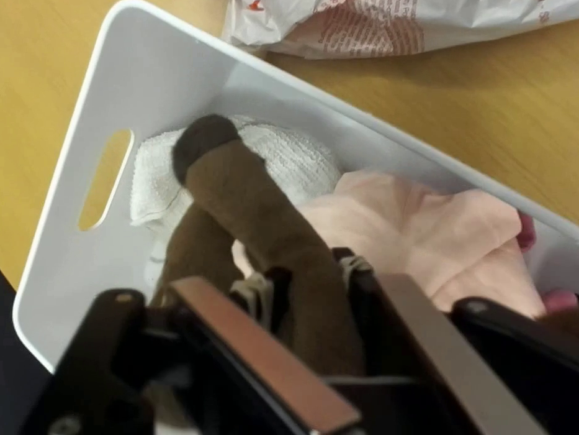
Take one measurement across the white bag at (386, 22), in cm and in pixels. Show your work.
True size ≈ 24.0 cm
Endpoints: (225, 22), (558, 22)
Apparent size = 558 - 225 = 333 px
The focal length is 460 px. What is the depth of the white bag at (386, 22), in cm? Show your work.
Distance = focal length × true size / apparent size = 460 × 24.0 / 333 = 33.2 cm
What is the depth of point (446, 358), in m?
0.088
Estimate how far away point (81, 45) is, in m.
0.527
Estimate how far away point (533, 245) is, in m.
0.323
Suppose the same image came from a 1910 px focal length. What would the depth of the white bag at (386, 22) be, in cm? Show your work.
Distance = focal length × true size / apparent size = 1910 × 24.0 / 333 = 137.7 cm
